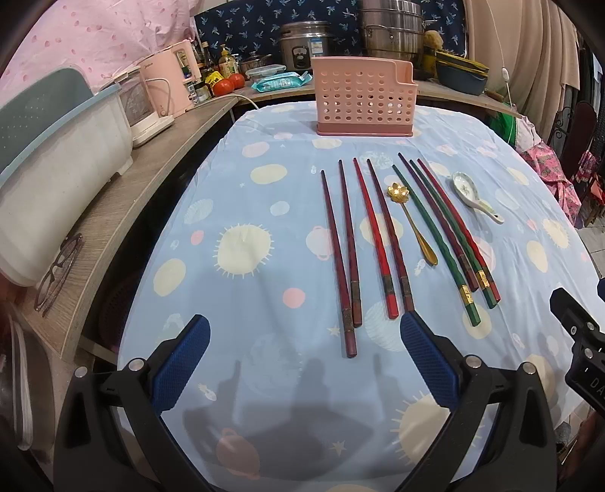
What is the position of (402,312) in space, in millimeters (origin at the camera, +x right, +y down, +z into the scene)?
(82, 55, 175)

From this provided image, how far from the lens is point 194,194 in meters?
0.317

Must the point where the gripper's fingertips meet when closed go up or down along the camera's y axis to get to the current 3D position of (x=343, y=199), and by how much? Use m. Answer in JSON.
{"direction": "up", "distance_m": 0.089}

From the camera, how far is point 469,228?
0.718ft

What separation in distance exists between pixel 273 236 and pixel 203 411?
0.601ft

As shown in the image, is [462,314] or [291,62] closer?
[462,314]

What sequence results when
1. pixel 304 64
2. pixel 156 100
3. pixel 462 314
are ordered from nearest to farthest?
pixel 462 314 → pixel 156 100 → pixel 304 64

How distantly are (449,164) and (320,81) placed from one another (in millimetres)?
248

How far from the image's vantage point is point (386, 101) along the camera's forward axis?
0.326m

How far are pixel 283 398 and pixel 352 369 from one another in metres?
0.055

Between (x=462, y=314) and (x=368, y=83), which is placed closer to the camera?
(x=462, y=314)

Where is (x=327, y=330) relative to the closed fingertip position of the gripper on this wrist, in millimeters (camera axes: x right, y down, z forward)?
(19, 32, 45)

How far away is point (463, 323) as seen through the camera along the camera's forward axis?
157 mm

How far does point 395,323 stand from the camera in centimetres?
17.1

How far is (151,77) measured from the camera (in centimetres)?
43.4

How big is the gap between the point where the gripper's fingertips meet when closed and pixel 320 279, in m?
0.077

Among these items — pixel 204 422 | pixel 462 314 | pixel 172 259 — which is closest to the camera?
pixel 204 422

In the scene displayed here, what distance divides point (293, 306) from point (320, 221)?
0.329 ft

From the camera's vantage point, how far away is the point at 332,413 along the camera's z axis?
0.132 metres

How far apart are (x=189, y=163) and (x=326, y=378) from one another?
1.416ft

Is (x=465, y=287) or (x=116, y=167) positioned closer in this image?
(x=465, y=287)

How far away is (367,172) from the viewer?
30.1 centimetres

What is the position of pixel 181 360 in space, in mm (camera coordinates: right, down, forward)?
(-50, 47, 78)

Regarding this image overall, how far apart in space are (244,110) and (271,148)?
44.4 cm

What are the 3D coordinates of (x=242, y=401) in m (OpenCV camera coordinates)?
(-0.046, 0.117, 0.143)

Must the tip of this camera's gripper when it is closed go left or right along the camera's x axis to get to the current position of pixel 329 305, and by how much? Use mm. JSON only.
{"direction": "right", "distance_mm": 22}

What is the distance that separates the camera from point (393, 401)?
0.131 m
